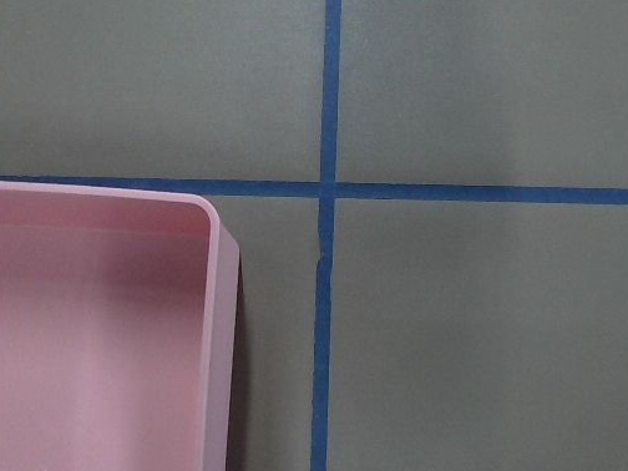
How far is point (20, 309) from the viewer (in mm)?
372

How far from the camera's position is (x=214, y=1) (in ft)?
1.265

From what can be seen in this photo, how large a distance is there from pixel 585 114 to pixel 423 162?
0.353 feet

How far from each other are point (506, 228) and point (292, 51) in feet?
0.589

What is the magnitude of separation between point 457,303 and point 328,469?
0.432ft

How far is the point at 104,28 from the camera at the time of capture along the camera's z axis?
388 mm

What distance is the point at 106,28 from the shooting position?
1.273 ft

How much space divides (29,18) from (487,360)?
37.5 centimetres

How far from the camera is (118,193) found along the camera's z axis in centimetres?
27.5

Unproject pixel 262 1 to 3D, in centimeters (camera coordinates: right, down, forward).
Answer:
(-3.4, -15.4, 38.4)

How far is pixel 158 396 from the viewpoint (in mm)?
363

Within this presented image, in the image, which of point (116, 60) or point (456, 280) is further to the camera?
point (116, 60)

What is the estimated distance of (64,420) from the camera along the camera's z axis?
1.195ft

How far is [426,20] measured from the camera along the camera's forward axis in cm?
37.7

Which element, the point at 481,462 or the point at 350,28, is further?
the point at 350,28

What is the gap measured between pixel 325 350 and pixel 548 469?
0.155 meters

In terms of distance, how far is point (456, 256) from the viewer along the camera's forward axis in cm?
36.3

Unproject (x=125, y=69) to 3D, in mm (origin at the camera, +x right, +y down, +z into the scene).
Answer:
(-124, -110, 385)

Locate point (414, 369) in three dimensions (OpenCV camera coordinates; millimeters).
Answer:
(63, 84, 359)

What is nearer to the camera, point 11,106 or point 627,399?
point 627,399

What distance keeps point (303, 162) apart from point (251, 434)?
0.175m
